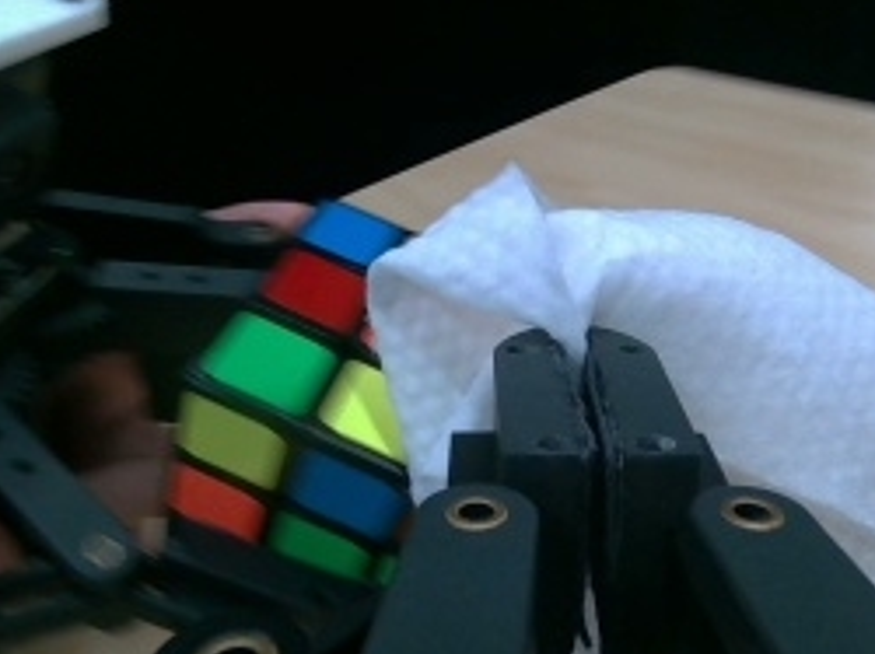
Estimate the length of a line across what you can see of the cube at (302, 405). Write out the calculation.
Actual span ~ 6.9 cm
Edge pixels: (282, 549), (332, 199)
Apparent span = sqrt((332 - 282)**2 + (549 - 199)**2) = 354 px
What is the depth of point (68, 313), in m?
0.157
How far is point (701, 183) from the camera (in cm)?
44.2
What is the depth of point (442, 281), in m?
0.106
